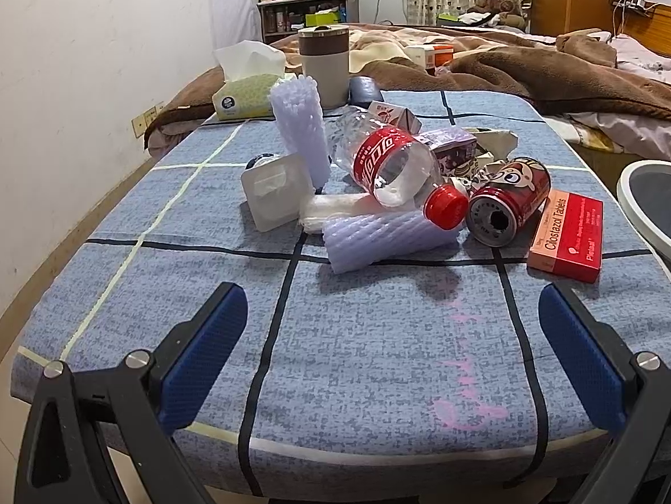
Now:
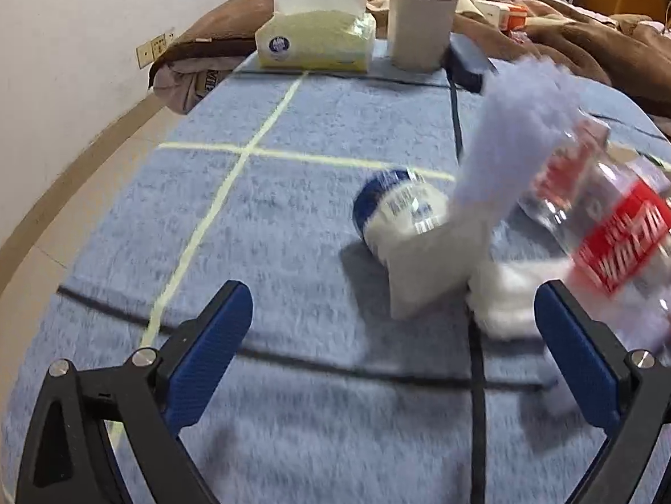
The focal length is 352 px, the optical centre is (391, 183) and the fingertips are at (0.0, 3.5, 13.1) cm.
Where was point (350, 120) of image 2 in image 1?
[268, 144]
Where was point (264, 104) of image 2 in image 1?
[216, 142]
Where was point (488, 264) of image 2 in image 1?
[309, 195]
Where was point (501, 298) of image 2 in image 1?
[312, 210]
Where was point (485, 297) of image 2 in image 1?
[303, 212]
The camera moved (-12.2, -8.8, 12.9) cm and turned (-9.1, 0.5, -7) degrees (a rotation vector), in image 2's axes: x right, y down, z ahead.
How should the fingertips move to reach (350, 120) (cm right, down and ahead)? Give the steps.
In image 1: (268, 144)
Lens distortion: too large to triangulate
Depth ≈ 30.3 cm
Right of the camera ≈ -3.6 cm
Down from the camera ≈ -5.6 cm
From the fingertips = (right, down, depth) − fingertips = (-3.6, -5.6, 30.3) − (0.0, 3.5, 13.1) = (-3.6, -9.1, 17.2) cm
Between the fingers? no
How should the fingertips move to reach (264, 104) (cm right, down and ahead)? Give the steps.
In image 1: (216, 142)
Lens distortion: too large to triangulate
Depth ≈ 31.2 cm
Right of the camera ≈ -12.1 cm
Down from the camera ≈ -7.6 cm
From the fingertips = (right, down, depth) − fingertips = (-12.1, -7.6, 31.2) − (0.0, 3.5, 13.1) = (-12.1, -11.1, 18.1) cm
Between the fingers? no
